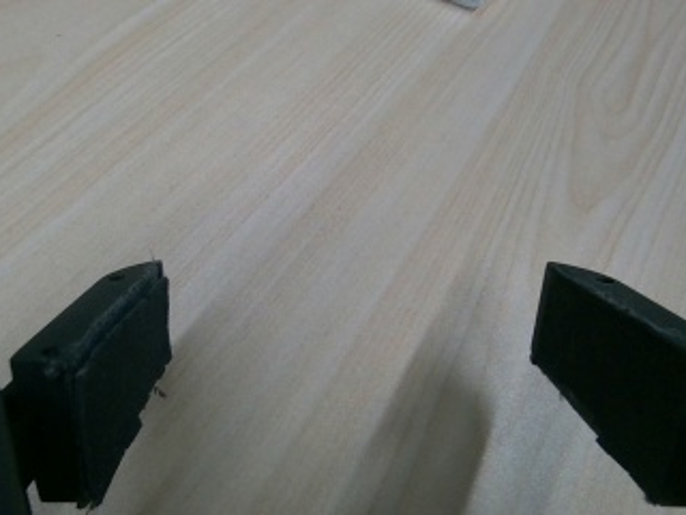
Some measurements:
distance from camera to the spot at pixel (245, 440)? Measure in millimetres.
Around 100 mm.
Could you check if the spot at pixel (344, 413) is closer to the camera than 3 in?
No.
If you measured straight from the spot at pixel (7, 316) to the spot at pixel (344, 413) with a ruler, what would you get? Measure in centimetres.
Around 8.1 cm.
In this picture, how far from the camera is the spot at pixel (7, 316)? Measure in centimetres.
Around 10.2 cm.
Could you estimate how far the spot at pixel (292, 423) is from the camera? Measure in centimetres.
Around 10.4 cm.
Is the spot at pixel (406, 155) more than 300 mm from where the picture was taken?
No.
